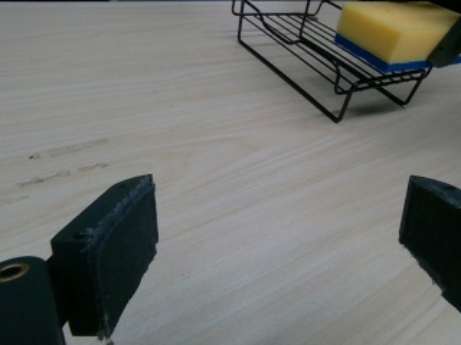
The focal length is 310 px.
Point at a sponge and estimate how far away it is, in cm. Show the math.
Position in the image: (391, 32)
Opposite edges: (336, 36), (442, 36)
Size in the image = 442 - 336 = 106 px
Real size ~ 8.3 cm
Distance from the camera = focal length * real size / size in the image = 310 * 8.3 / 106 = 24.3 cm
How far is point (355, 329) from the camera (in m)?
0.163
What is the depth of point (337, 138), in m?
0.285
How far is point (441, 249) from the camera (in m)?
0.084
